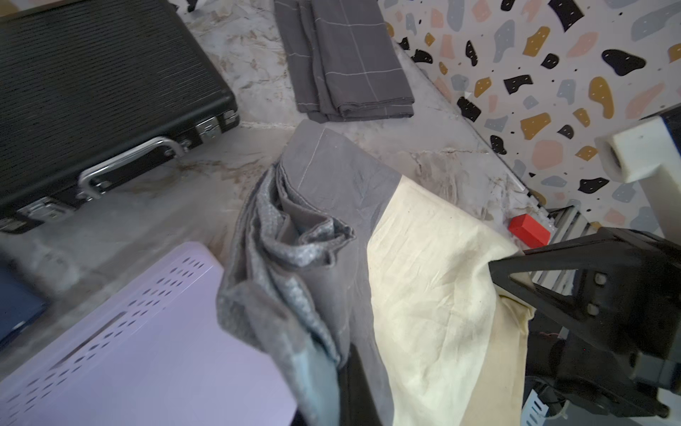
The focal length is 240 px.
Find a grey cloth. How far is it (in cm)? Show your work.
Pixel: (348, 78)
Endpoints: (288, 62), (395, 54)
Size in pixels = sqrt((395 - 288)^2 + (62 - 54)^2) = 107 px
Real size ≈ 20.9 cm
Distance from the camera = focal length * real size / size in pixels = 240 * 20.9 / 107 = 46.9 cm
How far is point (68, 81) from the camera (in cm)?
27.3
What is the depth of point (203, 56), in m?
0.320
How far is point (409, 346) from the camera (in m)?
0.175
